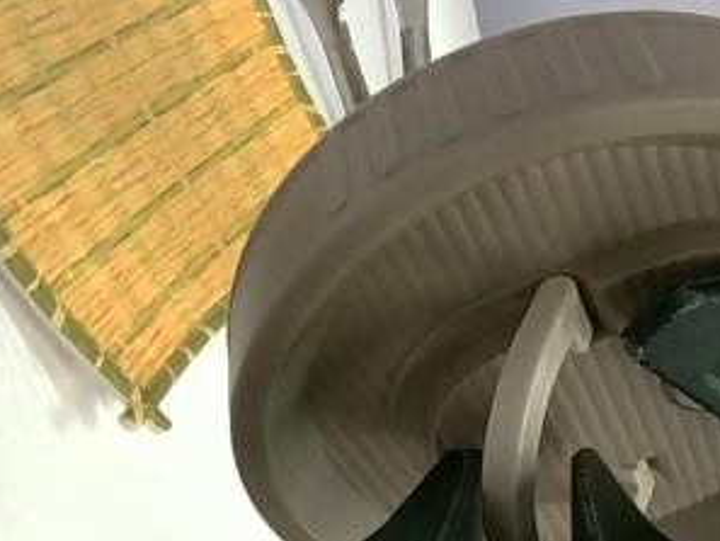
<question>Depth estimate for the point at (86, 10), please. (in m)</question>
<answer>0.428 metres</answer>
<question>what is distance of the taupe lid at (527, 178) to the camera
(in m)</question>
<answer>0.120 metres</answer>
<question>What's the depth to the point at (139, 173)? (in m)</question>
<answer>0.443 metres</answer>
<question>i need the depth for the point at (333, 100)
(in m)</question>
<answer>0.569 metres</answer>
<question>Going by depth from the camera, is the point at (694, 117) the nearer one relative to the point at (372, 64)? True or false?</question>
<answer>true</answer>
<question>Need depth of the point at (1, 253) from the camera. (in m)</question>
<answer>0.377 metres</answer>
<question>camera to the point at (665, 302) distance pls
(in m)</question>
<answer>0.119 metres</answer>
